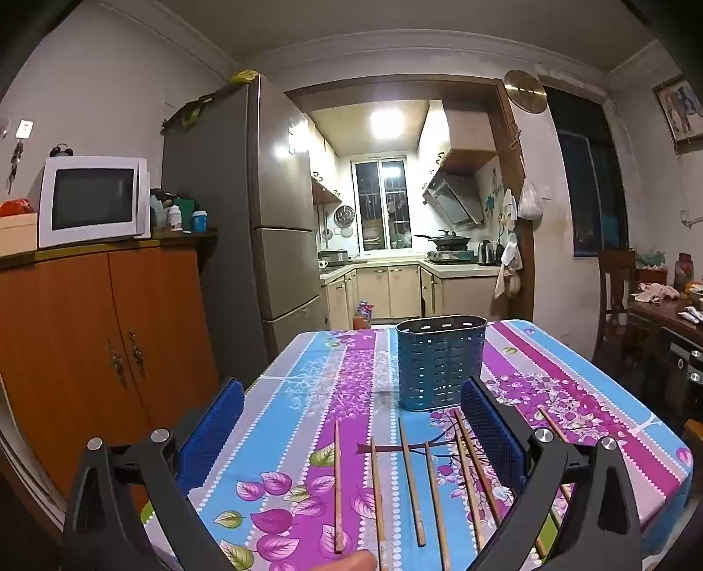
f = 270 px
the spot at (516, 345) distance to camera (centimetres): 60.6
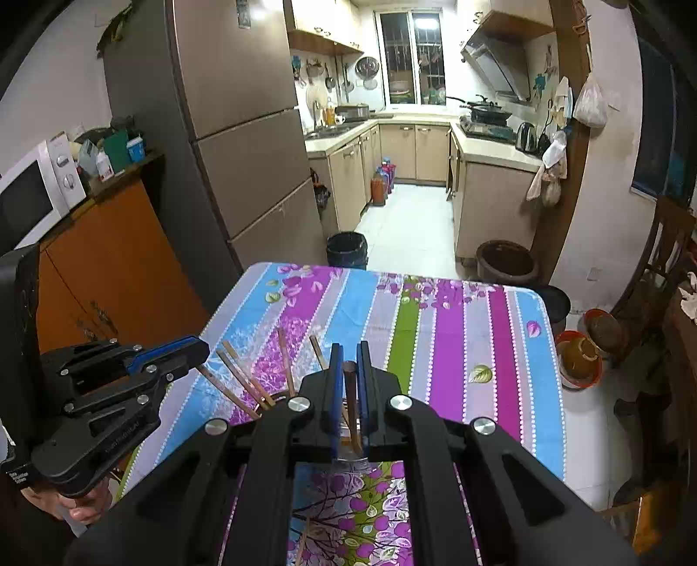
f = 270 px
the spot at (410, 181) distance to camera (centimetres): 290.5
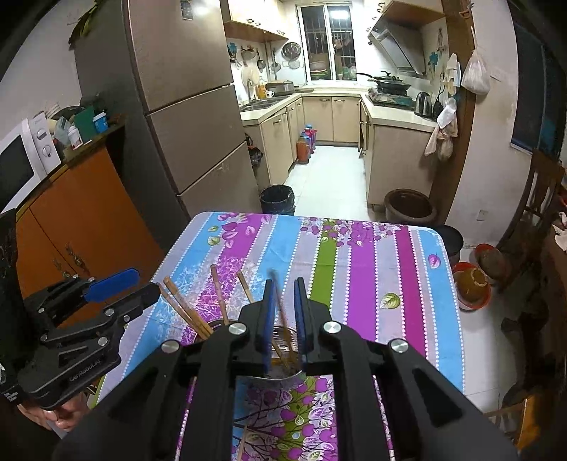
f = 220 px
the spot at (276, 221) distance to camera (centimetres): 62.8
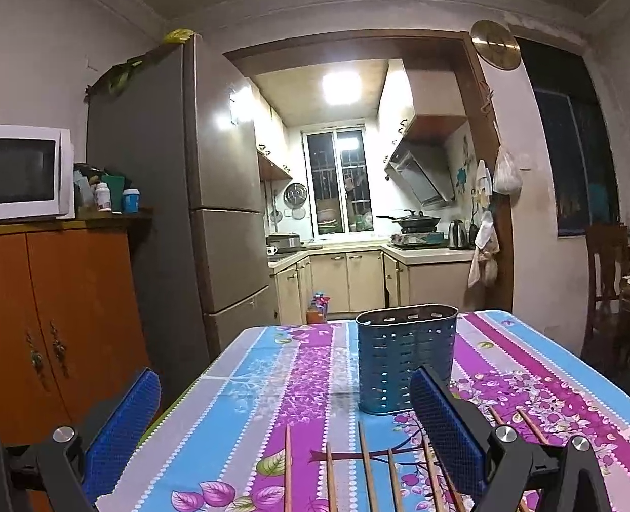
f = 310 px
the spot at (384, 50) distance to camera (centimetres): 159.6
